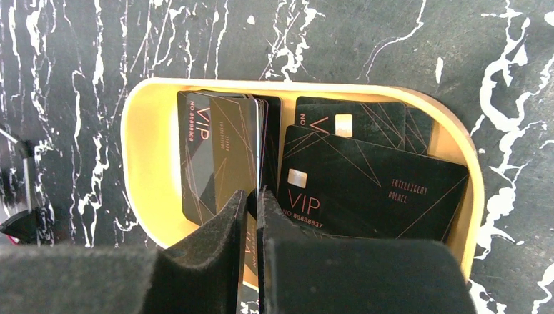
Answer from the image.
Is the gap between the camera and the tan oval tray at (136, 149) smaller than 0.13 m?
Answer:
no
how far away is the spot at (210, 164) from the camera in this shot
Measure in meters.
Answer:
Close to 0.181 m.
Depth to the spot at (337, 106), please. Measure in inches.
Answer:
The depth is 5.9 in.
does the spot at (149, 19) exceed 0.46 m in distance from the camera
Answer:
no
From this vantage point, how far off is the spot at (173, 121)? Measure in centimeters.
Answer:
Looks like 20.4 cm.
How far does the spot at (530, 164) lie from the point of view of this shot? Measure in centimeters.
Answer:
About 12.2 cm from the camera.
